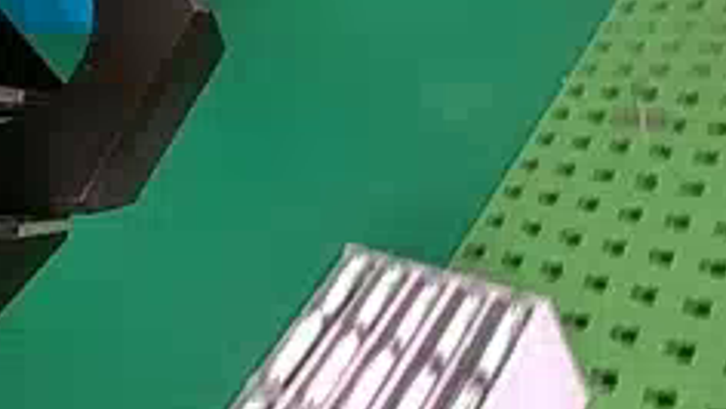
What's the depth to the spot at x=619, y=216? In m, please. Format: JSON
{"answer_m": 0.758}

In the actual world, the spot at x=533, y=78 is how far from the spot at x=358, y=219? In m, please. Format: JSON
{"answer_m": 0.366}

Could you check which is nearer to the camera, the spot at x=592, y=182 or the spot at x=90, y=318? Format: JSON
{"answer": "spot at x=90, y=318"}

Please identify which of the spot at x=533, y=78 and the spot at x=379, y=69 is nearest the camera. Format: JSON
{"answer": "spot at x=379, y=69"}

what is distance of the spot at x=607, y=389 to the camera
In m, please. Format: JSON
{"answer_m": 0.639}

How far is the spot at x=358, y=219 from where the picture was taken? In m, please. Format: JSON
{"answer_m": 0.686}

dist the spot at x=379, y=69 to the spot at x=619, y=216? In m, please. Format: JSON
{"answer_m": 0.322}

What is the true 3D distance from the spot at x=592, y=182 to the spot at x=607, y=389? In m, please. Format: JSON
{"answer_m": 0.264}

